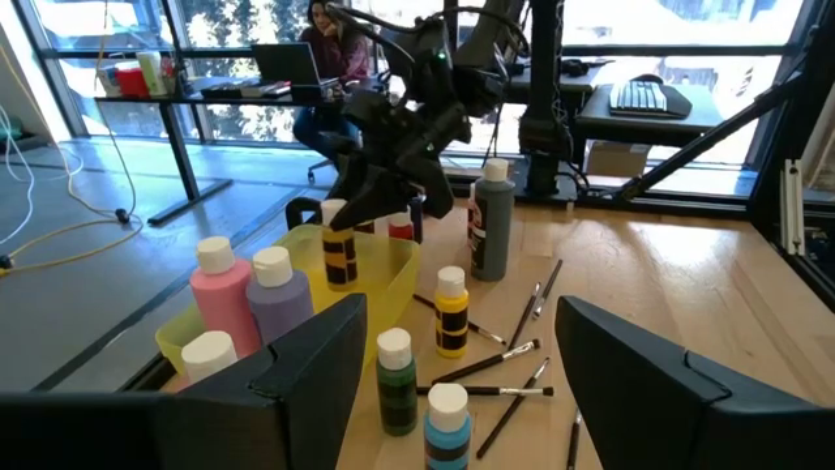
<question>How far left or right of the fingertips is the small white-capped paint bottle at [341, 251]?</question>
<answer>Looks like 3.8 in left.</answer>
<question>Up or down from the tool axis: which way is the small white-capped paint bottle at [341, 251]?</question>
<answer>Go down.</answer>
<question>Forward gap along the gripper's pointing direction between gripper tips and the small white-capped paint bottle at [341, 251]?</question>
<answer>Around 12.5 in to go.</answer>
